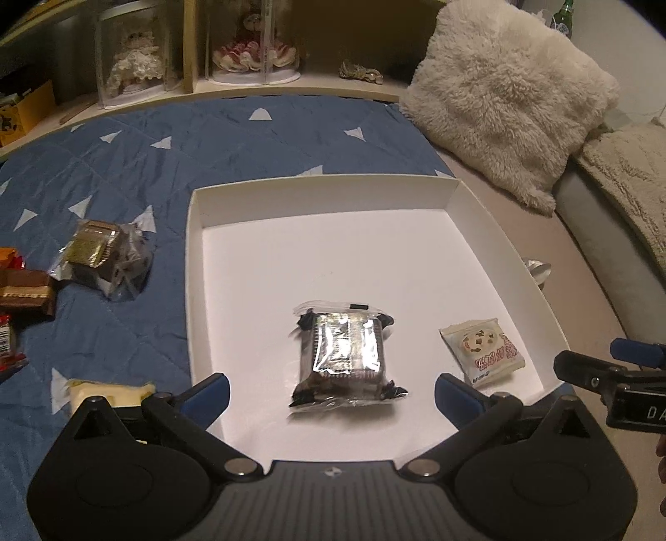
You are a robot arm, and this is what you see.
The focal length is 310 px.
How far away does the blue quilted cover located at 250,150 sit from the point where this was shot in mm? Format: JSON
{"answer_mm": 373}

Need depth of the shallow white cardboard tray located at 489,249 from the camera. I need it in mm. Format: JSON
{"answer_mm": 331}

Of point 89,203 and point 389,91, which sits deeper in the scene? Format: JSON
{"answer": "point 389,91"}

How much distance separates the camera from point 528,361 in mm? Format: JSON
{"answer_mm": 284}

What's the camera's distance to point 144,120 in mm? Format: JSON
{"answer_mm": 372}

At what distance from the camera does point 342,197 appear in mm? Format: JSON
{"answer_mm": 331}

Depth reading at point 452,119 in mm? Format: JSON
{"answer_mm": 441}

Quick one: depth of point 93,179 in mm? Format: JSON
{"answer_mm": 295}

